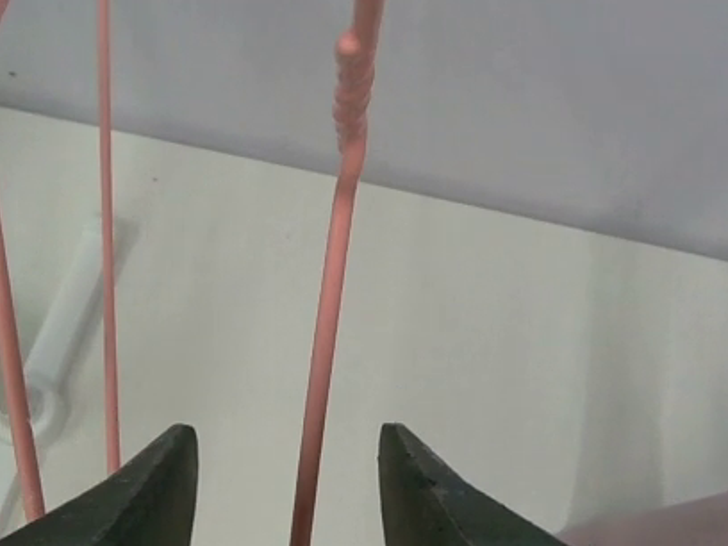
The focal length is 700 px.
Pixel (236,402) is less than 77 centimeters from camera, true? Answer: yes
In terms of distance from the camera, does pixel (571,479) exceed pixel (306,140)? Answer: no
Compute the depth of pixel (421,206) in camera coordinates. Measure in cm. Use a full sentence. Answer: Looking through the camera, pixel (421,206) is about 67.7 centimeters away.
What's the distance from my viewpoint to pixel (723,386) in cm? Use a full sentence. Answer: In this image, the depth of pixel (723,386) is roughly 62.5 centimeters.
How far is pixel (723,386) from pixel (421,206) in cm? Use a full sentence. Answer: Taking depth into account, pixel (723,386) and pixel (421,206) are 30.8 centimeters apart.
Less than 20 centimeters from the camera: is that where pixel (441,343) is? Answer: no
